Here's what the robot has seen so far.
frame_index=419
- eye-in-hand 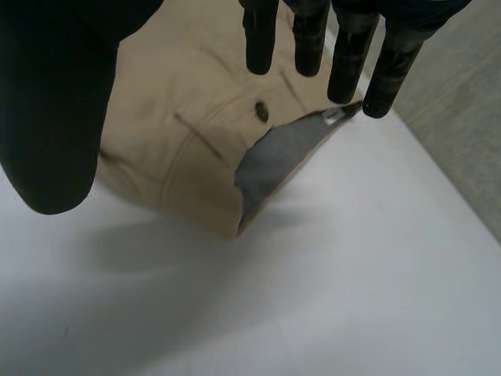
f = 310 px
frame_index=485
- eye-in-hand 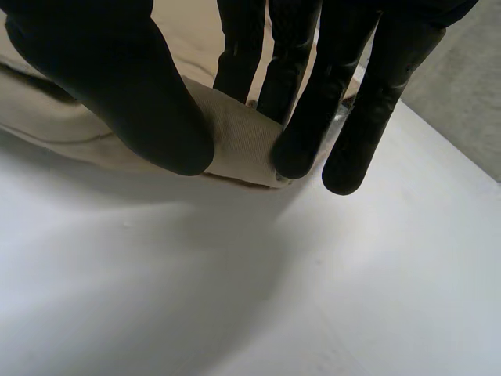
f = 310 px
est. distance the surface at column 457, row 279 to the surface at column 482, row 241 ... 0.116 m.
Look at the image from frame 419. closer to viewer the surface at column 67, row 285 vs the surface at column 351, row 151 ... The surface at column 67, row 285.
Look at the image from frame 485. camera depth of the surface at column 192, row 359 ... 0.127 m.
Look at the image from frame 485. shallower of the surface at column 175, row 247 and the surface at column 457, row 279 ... The surface at column 175, row 247.
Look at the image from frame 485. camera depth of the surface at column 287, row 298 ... 0.166 m.
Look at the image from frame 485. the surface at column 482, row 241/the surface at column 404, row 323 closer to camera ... The surface at column 404, row 323.
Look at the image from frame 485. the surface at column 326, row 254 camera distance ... 0.202 m.
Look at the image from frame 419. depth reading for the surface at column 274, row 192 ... 0.239 m.
